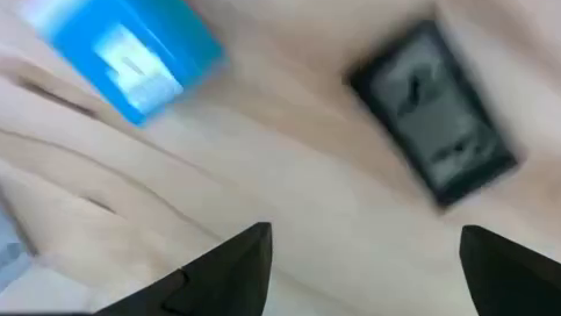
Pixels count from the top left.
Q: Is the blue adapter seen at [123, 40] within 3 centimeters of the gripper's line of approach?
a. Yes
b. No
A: b
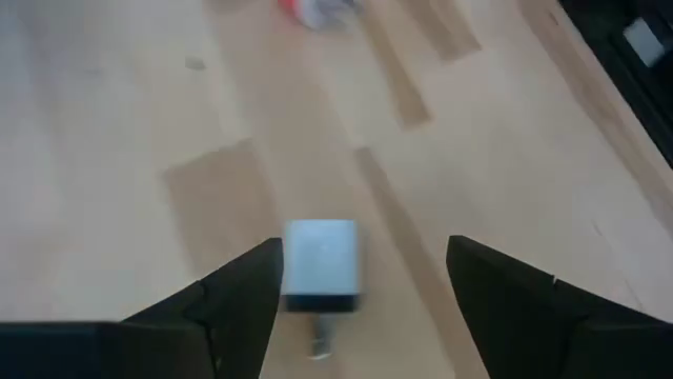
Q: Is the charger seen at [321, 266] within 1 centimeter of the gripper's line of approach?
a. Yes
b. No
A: b
